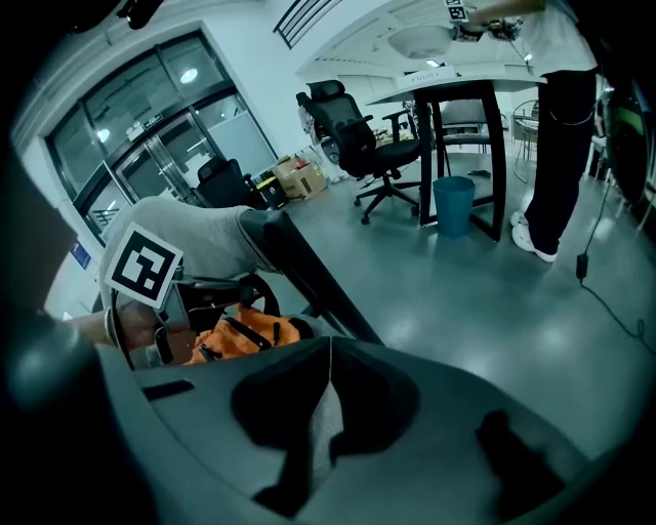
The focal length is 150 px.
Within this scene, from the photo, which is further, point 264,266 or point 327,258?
point 327,258

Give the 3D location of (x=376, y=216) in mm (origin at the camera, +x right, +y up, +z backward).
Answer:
(367, 377, -1210)

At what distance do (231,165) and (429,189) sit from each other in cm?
178.6

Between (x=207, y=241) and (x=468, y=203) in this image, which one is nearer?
(x=207, y=241)

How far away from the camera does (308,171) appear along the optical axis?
2.17 m

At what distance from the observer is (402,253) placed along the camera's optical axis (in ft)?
2.77

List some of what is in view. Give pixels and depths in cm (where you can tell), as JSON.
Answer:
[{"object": "office chair", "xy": [359, 132]}, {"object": "blue bin", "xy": [454, 200], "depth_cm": 58.7}]

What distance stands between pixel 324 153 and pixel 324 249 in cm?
188.4

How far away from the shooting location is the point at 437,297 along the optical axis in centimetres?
59.4

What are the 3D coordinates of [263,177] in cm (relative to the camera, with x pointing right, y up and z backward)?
(-131.9, 166.4, -266.4)

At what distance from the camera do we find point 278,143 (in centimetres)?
232.3

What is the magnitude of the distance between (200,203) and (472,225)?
345.8 centimetres

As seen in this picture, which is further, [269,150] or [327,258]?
[269,150]

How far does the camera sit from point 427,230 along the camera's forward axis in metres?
0.88

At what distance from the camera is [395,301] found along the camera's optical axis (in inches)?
26.56

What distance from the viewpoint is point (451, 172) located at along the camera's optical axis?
4.198 feet

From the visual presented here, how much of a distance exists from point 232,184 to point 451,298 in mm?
1982

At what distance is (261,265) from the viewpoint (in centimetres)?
24.2
